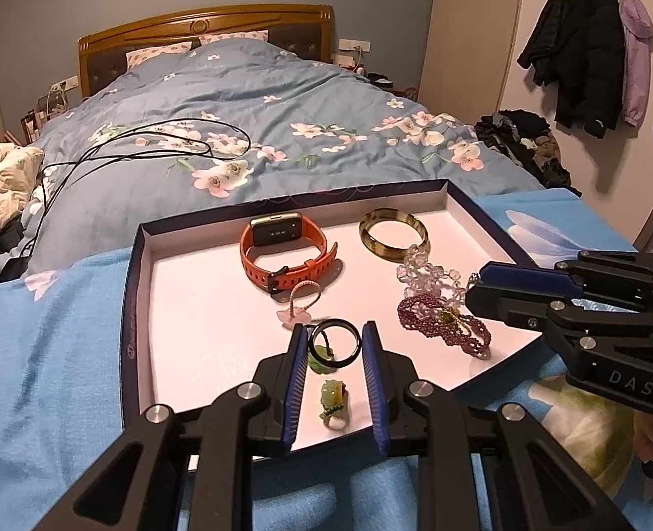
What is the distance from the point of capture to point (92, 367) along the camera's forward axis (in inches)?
6.01

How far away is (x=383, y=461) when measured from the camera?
137 millimetres

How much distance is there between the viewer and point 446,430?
0.06 m

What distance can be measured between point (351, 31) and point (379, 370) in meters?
2.45

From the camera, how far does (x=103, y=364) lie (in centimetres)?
15.6

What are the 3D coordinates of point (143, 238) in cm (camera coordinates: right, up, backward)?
(-14.6, 2.0, -21.3)

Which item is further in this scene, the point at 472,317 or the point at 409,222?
the point at 409,222

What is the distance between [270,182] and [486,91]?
1882 mm

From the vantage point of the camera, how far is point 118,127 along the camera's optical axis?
55.8 cm

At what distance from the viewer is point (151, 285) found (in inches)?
8.13

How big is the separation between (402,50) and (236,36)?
1.33 metres

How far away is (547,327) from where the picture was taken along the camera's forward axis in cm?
10.7

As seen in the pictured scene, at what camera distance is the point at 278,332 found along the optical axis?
7.54 inches

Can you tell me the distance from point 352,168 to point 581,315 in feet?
1.86

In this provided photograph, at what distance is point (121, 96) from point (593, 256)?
1.69 metres

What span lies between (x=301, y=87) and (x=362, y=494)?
3.996ft

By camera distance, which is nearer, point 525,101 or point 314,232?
point 314,232

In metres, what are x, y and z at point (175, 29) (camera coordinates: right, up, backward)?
(-0.992, 1.505, -1.354)

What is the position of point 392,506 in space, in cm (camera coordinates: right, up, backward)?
(3.2, -12.4, -11.8)

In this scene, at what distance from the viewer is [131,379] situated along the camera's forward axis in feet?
0.43

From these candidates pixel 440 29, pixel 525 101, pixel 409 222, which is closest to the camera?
pixel 409 222

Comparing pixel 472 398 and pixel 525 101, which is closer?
pixel 472 398

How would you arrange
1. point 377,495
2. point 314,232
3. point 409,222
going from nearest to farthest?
point 377,495 → point 314,232 → point 409,222
